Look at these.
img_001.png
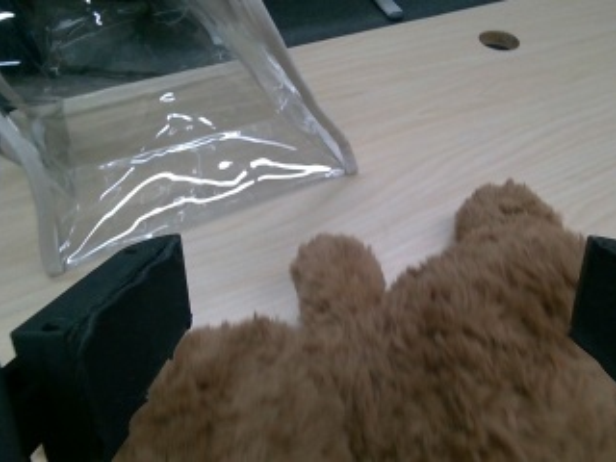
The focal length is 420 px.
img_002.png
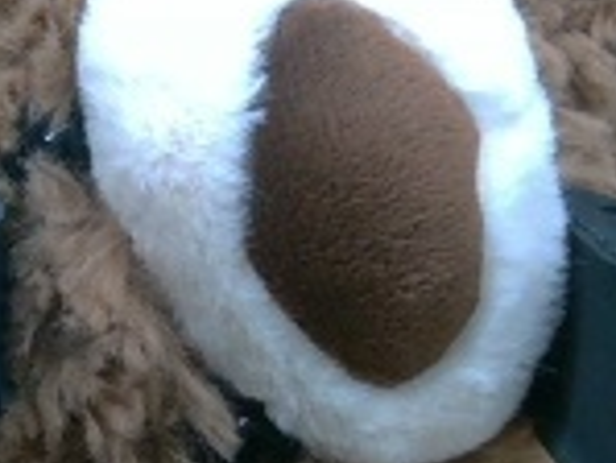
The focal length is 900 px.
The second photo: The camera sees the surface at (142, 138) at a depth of 8.2 centimetres.
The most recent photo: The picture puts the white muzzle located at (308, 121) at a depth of 8.2 centimetres.
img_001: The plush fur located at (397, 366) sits 15.2 centimetres from the camera.
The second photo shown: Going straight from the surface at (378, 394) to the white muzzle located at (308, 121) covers 2.7 centimetres.
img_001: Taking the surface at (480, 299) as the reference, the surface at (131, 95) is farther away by 29.2 centimetres.
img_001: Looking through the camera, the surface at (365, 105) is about 42.7 centimetres away.
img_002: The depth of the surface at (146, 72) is 8.1 centimetres.
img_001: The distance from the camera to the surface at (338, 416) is 14.4 centimetres.
